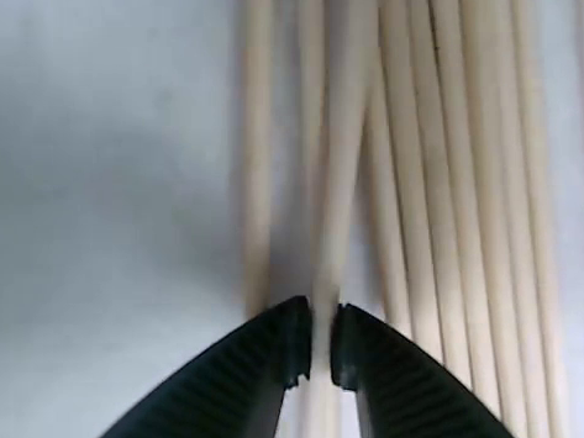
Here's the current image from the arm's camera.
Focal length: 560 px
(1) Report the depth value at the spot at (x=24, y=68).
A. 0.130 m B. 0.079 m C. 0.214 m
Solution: A. 0.130 m
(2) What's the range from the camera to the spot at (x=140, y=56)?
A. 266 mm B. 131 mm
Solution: B. 131 mm
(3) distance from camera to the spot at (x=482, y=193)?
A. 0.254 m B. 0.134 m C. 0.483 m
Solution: B. 0.134 m
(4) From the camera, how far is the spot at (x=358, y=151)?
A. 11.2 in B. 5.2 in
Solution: B. 5.2 in
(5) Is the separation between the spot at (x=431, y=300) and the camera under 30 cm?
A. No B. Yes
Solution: B. Yes
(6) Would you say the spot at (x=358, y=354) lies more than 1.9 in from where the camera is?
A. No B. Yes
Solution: B. Yes
